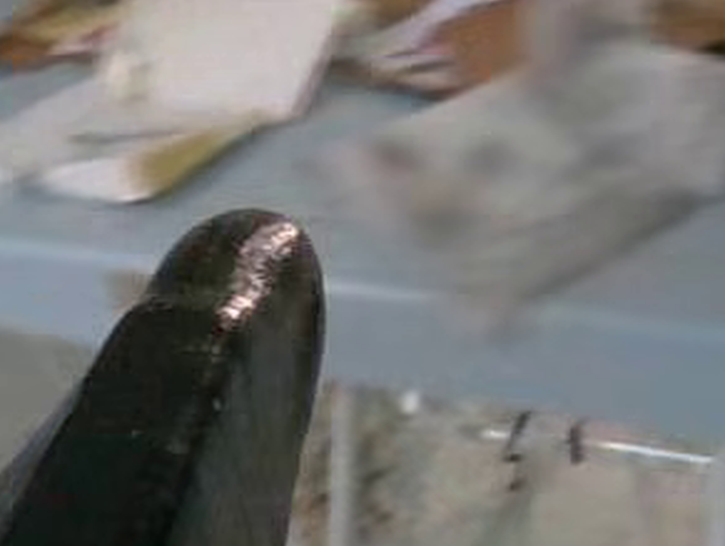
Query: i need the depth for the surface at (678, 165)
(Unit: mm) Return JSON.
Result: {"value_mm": 331}
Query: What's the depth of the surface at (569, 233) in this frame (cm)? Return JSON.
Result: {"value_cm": 31.2}
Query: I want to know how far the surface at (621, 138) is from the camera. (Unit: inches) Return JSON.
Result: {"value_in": 13.9}
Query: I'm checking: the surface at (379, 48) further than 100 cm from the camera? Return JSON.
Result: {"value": false}
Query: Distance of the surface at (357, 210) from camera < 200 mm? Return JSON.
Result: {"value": false}
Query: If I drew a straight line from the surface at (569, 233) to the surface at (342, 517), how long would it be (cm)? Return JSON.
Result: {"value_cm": 68.8}
